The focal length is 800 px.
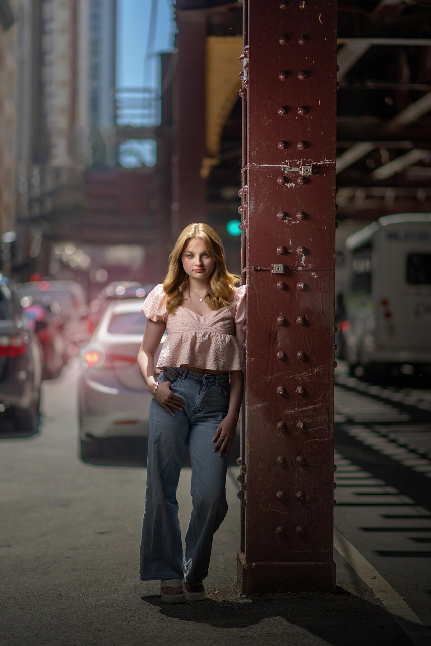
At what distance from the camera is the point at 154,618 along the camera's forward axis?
3.84 m

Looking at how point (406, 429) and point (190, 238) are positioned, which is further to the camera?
point (406, 429)

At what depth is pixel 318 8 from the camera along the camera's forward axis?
4074 mm

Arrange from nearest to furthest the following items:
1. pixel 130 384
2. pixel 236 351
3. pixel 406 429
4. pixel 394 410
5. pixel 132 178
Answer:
pixel 236 351, pixel 130 384, pixel 406 429, pixel 394 410, pixel 132 178

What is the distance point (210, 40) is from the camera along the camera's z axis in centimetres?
1341

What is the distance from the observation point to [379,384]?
53.6 feet

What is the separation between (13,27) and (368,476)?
45.2 m

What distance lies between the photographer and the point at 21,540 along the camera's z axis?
5273 millimetres

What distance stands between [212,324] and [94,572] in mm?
1690

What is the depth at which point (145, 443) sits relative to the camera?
866 cm

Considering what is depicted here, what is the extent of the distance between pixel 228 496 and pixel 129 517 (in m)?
1.07

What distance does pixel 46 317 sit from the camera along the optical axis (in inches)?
655

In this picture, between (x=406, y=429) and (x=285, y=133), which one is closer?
(x=285, y=133)

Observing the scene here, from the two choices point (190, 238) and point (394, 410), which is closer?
point (190, 238)

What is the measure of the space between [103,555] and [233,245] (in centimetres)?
2175

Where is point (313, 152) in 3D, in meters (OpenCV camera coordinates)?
(0.50, -0.86, 4.07)

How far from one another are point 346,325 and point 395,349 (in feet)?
14.1

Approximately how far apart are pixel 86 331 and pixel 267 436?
729 inches

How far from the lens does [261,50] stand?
4066 mm

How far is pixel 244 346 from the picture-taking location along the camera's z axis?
13.5 ft

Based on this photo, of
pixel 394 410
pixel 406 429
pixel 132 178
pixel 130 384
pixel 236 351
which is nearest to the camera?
pixel 236 351

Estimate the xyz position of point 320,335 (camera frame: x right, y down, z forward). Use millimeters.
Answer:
(539, 65, 4098)

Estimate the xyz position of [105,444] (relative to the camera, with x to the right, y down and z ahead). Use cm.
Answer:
(-120, 133, 876)
